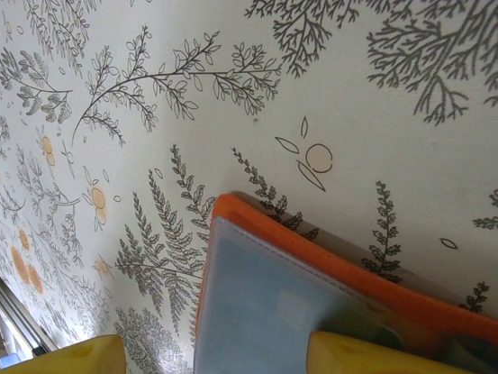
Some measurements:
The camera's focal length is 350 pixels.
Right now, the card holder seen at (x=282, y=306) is 2.2 centimeters from the gripper tips.
